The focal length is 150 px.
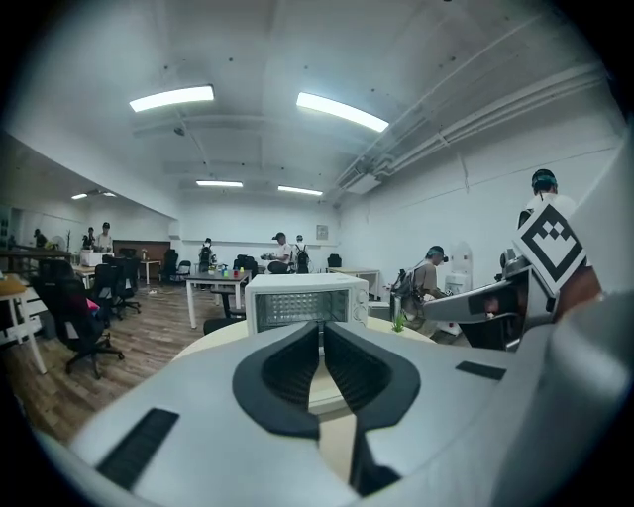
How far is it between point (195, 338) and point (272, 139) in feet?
11.849

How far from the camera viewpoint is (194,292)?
309.2cm

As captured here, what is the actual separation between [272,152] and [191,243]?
3621 millimetres

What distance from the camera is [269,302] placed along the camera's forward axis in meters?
0.666

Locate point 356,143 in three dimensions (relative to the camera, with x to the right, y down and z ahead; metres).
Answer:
(0.775, -2.206, 2.640)

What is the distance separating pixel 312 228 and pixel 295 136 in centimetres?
311.2

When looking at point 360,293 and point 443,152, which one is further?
point 443,152

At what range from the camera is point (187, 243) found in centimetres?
376.6

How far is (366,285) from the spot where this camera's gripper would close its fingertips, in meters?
0.450

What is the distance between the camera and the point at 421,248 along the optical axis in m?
2.434

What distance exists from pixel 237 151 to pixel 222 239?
2.583 metres

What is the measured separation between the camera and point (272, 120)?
197.2 centimetres

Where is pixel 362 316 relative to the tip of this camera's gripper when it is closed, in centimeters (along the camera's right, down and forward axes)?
(14.9, 18.5, 39.1)

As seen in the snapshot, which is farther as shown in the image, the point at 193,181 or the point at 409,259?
the point at 193,181

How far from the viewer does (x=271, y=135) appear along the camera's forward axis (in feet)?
7.513

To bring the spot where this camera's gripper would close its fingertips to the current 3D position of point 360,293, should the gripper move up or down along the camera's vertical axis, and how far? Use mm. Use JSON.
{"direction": "down", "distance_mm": 99}

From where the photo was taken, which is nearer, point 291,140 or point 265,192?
point 291,140

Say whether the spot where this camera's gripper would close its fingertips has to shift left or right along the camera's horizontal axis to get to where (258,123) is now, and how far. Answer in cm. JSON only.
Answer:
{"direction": "left", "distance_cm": 107.8}

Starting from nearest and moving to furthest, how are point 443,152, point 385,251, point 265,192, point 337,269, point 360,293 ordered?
point 360,293 → point 443,152 → point 385,251 → point 337,269 → point 265,192

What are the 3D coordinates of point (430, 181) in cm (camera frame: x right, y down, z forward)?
(205.0, -125.7, 222.0)

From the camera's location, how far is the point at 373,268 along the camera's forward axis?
144.23 inches

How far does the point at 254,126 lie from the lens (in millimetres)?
2081

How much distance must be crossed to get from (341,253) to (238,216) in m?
3.645

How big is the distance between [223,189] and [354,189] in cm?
385.5

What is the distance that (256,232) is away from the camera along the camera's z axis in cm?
447.6

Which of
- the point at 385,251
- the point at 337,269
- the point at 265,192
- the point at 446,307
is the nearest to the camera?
the point at 446,307

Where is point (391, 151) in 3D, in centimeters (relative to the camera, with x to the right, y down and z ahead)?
(145.1, -196.7, 246.6)
